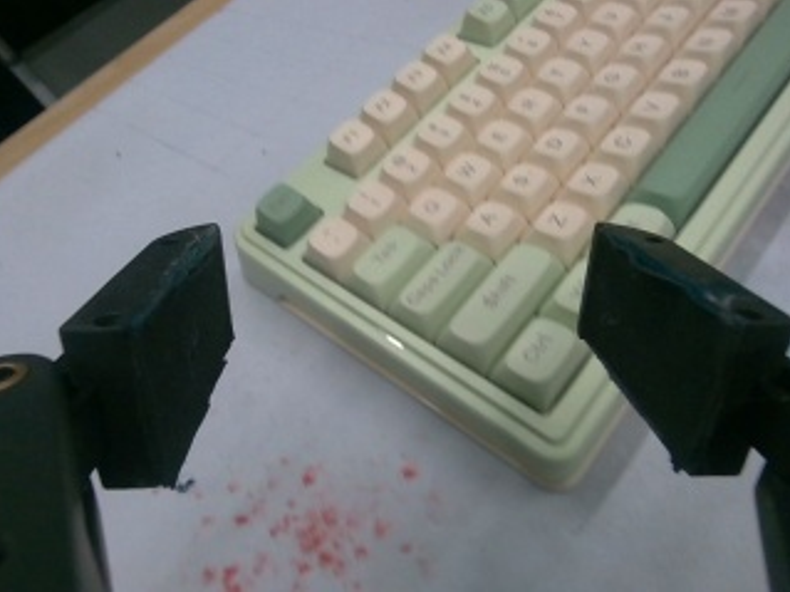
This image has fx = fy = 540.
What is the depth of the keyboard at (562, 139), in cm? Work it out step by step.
Real span ≈ 13.6 cm
Opposite edges: (422, 46), (729, 251)
Span in pixels = √((729 - 422)² + (251 - 46)²) = 369 px
Depth = focal length × real span / span in pixels = 540 × 13.6 / 369 = 19.9 cm
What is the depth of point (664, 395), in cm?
8.7
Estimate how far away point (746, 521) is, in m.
0.13
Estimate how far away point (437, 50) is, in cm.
21.5
